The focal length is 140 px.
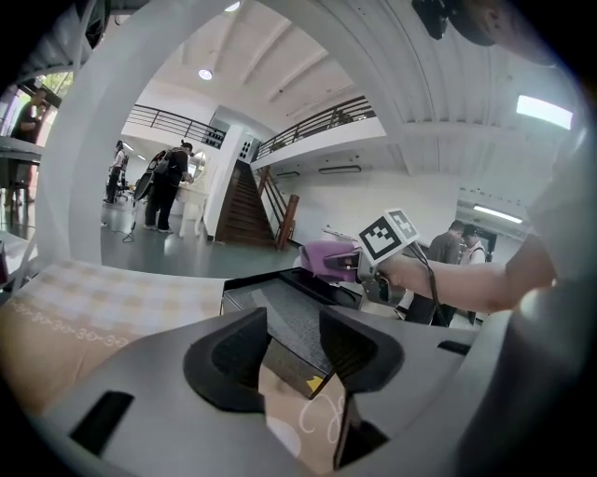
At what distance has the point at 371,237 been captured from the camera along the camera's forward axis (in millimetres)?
208

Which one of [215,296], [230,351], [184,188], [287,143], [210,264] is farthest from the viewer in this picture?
[287,143]

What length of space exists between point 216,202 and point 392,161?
3.444m

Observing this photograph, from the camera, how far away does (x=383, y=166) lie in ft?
8.351

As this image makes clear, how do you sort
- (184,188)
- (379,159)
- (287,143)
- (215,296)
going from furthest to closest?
(287,143) > (379,159) > (184,188) > (215,296)

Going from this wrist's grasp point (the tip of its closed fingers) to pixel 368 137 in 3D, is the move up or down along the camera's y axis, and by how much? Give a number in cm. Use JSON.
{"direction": "up", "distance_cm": 163.1}

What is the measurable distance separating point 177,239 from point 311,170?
12.102 feet

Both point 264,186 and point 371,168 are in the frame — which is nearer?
point 371,168

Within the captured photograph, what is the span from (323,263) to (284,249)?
299.2cm

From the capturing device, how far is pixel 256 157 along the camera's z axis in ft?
16.915

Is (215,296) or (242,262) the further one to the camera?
(242,262)

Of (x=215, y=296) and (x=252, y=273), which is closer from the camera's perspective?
(x=215, y=296)

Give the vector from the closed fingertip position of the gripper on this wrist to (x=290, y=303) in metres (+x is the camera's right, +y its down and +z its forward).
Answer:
(-0.016, 0.061, 0.128)

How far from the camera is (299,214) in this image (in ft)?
13.438

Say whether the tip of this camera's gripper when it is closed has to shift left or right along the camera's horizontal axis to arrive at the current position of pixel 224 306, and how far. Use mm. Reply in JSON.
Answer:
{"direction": "left", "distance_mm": 124}

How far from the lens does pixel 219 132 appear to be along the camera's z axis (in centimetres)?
411.6

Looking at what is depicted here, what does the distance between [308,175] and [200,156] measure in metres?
2.896

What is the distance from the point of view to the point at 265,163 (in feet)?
13.951

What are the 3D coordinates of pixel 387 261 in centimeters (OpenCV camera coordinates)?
(14.8, 3.5, 20.1)

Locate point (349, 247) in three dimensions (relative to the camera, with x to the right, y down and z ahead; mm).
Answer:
(119, 18, 297)

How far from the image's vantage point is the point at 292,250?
11.404ft

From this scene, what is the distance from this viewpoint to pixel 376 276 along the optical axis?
21.5 cm

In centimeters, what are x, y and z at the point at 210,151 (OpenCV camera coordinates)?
(-298.9, -311.7, 405.9)

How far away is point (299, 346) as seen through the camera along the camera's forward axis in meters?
0.146

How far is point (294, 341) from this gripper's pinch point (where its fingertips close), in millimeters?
84

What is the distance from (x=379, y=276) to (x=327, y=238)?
2931mm

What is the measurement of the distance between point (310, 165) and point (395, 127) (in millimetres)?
2612
